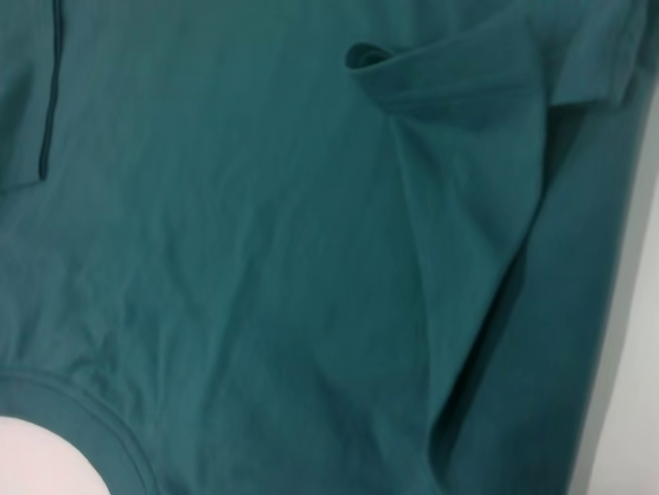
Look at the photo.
sensor-to-shirt at column 257, row 226 distance	285mm
sensor-to-pixel column 107, row 311 distance	329mm
sensor-to-pixel column 632, row 464 distance	189mm
sensor-to-pixel column 455, row 278 distance	226mm
